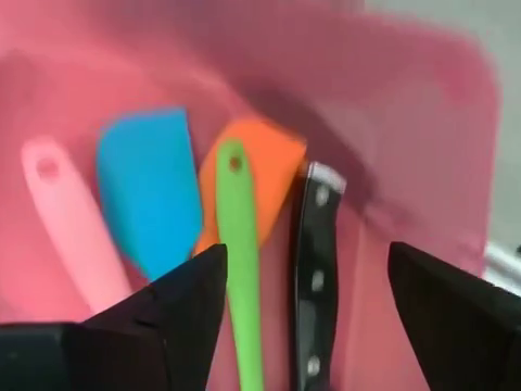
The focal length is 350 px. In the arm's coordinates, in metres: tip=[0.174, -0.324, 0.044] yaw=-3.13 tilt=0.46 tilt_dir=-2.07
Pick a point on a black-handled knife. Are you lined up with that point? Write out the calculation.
Black-handled knife: pixel (310, 293)
Where the gripper would land: (272, 245)
Gap right in the image ~ 0.018 m
Gap up in the image ~ -0.023 m
Image right, in the arm's axes = (cos(yaw), sin(yaw)) = (cos(-3.13), sin(-3.13)) = (-1.000, -0.012)
Image up, in the arm's axes = (-sin(yaw), cos(yaw)) = (0.012, -1.000)
Move = gap right * image right + gap up * image up = 0.018 * (-1.000, -0.012) + (-0.023) * (0.012, -1.000) = (-0.018, 0.023) m
Goal = tip + move = (0.174, -0.324) + (-0.018, 0.023) = (0.156, -0.301) m
Distance to move = sqrt((-0.018)**2 + 0.023**2) = 0.029 m
Lined up (within 0.02 m)? 0.029 >= 0.02, so no
